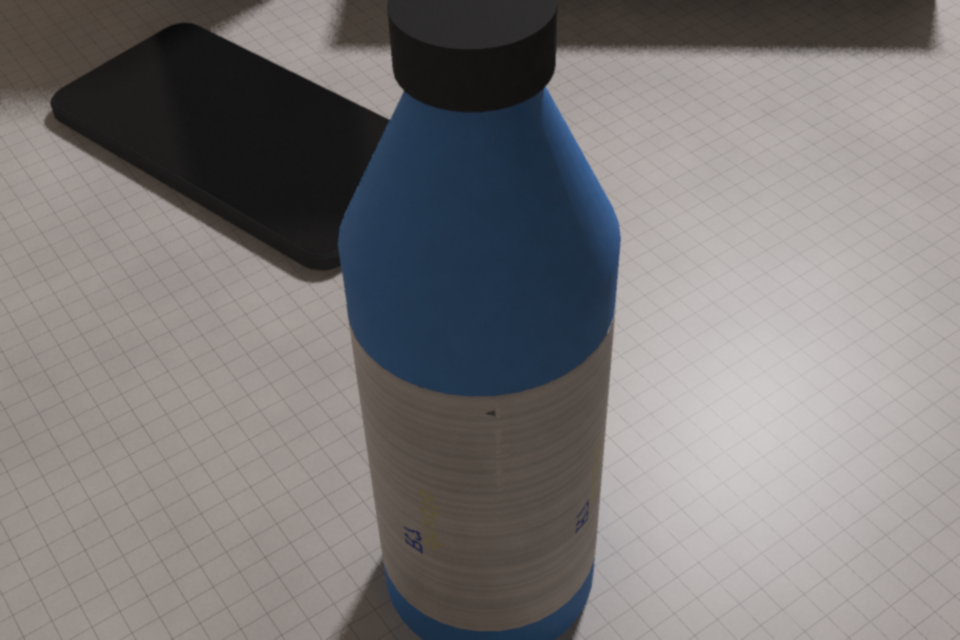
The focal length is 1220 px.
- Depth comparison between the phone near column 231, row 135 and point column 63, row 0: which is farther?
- Point column 63, row 0.
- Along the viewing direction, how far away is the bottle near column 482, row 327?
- Approx. 23.3cm.
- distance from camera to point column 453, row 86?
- Approx. 21.0cm.
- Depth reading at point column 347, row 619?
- Approx. 33.3cm.
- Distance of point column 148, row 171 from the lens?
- Approx. 46.5cm.
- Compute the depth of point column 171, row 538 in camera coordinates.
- Approx. 35.3cm.
